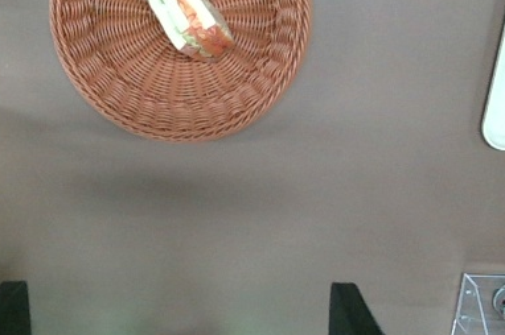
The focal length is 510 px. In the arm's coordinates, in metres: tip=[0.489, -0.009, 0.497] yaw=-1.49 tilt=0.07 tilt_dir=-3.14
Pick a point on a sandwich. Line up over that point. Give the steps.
Sandwich: at (180, 2)
Spot straight below the gripper: (211, 78)
Gap right in the image ≈ -0.028 m
Gap up in the image ≈ 0.093 m
Image right, in the arm's axes = (cos(yaw), sin(yaw)) = (cos(-1.49), sin(-1.49)) = (0.081, -0.997)
Image up, in the arm's axes = (-sin(yaw), cos(yaw)) = (0.997, 0.081)
Move = gap right * image right + gap up * image up = -0.028 * (0.081, -0.997) + 0.093 * (0.997, 0.081) = (0.090, 0.035) m
Goal = tip + move = (0.489, -0.009) + (0.090, 0.035) = (0.579, 0.026) m
Distance to move = sqrt(0.090^2 + 0.035^2) = 0.097 m
Lined up already (within 0.02 m)? 0.097 >= 0.02, so no
